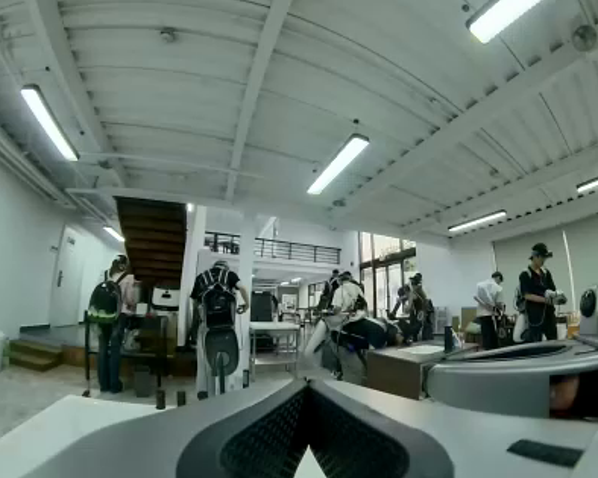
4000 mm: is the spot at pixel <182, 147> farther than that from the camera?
No.
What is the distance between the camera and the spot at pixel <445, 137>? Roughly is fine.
Looks like 201 cm.
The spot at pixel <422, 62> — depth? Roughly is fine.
The spot at pixel <422, 62> sits about 142 cm away.
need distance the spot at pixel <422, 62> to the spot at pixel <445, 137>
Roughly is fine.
The distance is about 87 cm.
